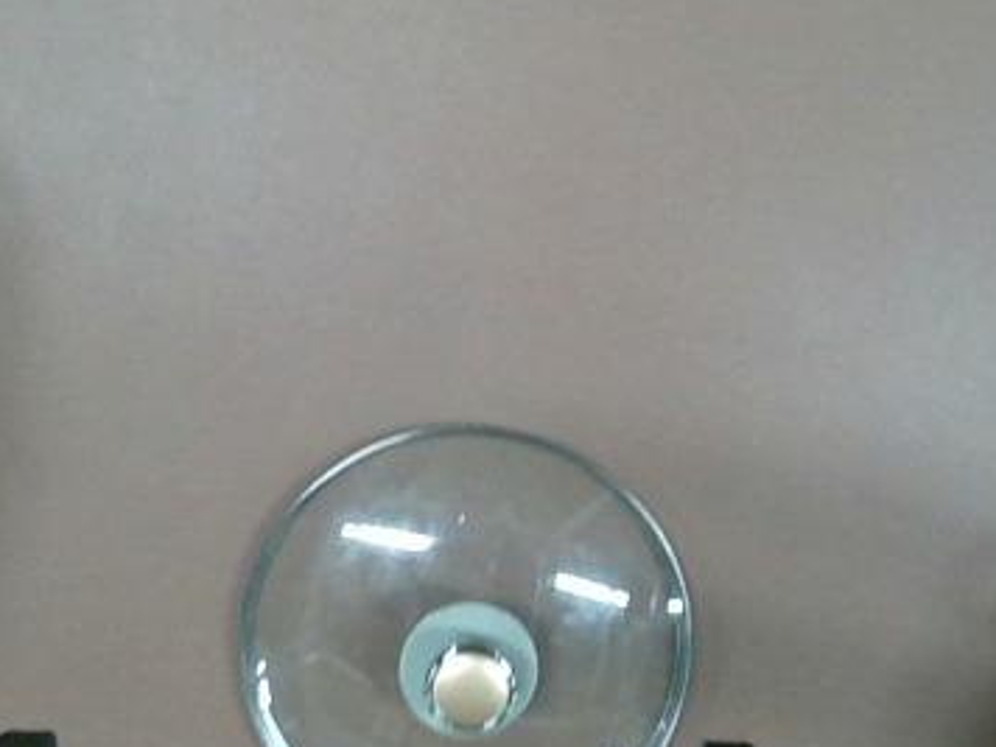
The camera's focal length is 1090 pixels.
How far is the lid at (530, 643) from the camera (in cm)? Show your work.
Actual size ≈ 24.0 cm
Endpoints: (244, 643), (689, 643)
Size in pixels = 689 - 244 = 445 px
Depth = focal length · actual size / size in pixels = 1090 · 24.0 / 445 = 58.8 cm
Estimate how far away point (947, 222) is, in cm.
56.9
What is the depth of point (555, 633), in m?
0.586
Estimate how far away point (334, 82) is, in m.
0.555
